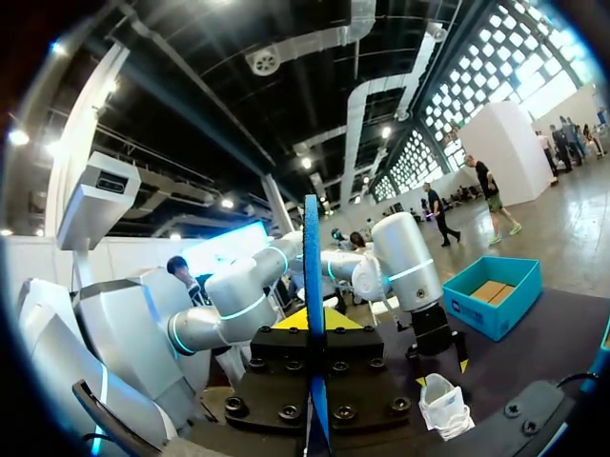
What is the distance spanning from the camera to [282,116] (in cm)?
482.9

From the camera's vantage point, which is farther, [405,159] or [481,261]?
[405,159]

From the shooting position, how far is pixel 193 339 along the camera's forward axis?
0.374 metres

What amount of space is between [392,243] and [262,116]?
5504mm

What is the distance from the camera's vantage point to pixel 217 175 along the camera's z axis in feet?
17.611

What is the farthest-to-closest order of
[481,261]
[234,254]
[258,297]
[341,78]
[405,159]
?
[405,159], [341,78], [234,254], [481,261], [258,297]

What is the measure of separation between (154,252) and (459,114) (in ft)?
28.414

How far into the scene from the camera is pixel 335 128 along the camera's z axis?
19.087 ft

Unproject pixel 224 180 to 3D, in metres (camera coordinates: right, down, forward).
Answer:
(-2.944, -1.687, 5.659)

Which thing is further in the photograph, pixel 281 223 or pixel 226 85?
pixel 281 223

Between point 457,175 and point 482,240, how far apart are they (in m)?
4.027

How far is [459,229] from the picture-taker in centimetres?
437.8

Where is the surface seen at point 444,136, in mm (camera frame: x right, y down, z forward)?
(4543, -3516, 5559)

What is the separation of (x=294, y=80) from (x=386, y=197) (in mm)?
5449

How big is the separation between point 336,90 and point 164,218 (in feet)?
20.825

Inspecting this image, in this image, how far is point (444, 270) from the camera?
2.898 metres

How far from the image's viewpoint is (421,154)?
665.0 centimetres

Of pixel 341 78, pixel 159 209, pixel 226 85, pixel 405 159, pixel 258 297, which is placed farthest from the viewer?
pixel 405 159

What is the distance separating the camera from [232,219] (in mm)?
6659

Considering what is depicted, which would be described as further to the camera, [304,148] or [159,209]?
[304,148]

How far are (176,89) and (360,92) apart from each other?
183.92 inches

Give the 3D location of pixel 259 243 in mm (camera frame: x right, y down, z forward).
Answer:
(-656, 102, 2181)

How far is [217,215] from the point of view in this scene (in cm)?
622.4
